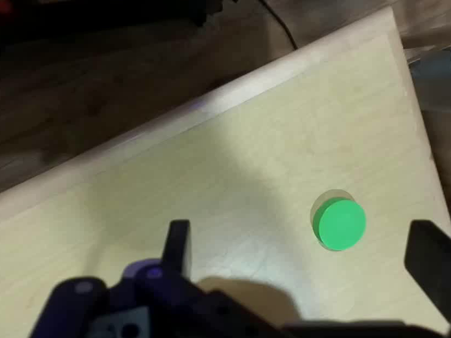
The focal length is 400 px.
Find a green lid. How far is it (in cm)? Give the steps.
Pixel: (342, 224)
Opposite edges: (321, 241), (358, 204)
Apparent size = √((358 - 321)² + (241 - 204)²) = 52 px
True size ≈ 6.9 cm
Depth = focal length · true size / apparent size = 400 · 6.9 / 52 = 53.1 cm
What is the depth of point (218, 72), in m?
1.222
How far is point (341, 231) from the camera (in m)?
0.533
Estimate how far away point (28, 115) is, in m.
1.129
